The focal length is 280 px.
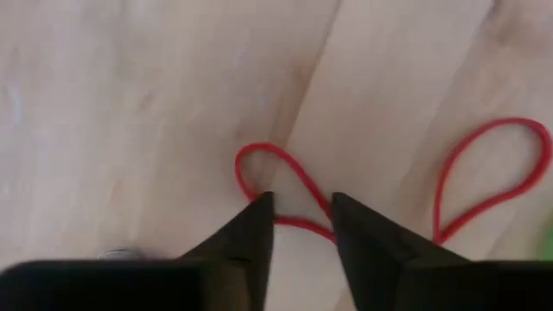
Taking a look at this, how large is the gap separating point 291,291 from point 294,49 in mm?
97

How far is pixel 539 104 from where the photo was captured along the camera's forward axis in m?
0.094

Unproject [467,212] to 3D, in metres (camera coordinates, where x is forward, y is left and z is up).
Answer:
(0.106, -0.072, -0.021)

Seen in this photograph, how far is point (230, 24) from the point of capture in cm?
9.4

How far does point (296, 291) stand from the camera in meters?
0.119

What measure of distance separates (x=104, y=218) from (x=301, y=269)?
0.278ft

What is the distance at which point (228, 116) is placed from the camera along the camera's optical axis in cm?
10.2

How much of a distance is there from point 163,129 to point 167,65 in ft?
0.076

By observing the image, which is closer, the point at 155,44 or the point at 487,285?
the point at 487,285

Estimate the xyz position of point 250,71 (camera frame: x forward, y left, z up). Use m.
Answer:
(0.097, 0.010, 0.030)

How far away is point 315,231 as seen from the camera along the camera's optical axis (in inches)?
4.33

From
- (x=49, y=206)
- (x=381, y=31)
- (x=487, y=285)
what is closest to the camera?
(x=487, y=285)

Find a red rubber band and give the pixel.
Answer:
(285, 176)

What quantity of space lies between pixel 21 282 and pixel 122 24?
0.090 meters

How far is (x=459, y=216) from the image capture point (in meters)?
0.106

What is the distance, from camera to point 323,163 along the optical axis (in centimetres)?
10.4

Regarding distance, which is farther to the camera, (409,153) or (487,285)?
(409,153)

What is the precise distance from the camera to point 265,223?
0.270 ft
